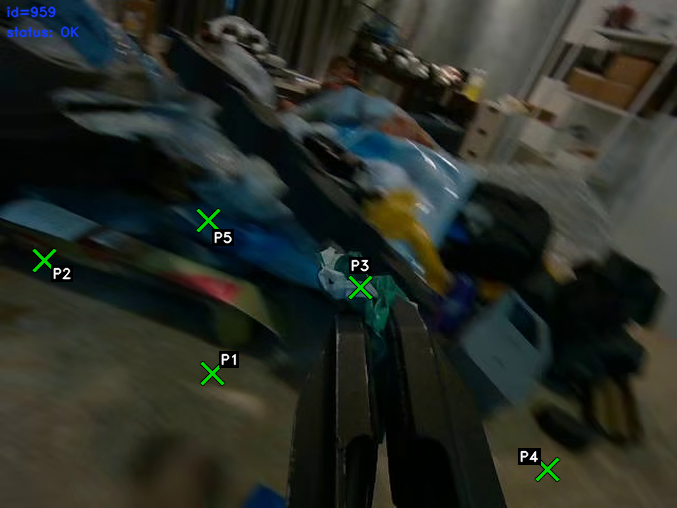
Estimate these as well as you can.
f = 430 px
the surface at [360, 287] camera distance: 103 millimeters
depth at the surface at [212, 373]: 225 millimeters
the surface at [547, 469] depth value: 244 millimeters
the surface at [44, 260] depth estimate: 251 millimeters
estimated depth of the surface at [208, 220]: 254 millimeters
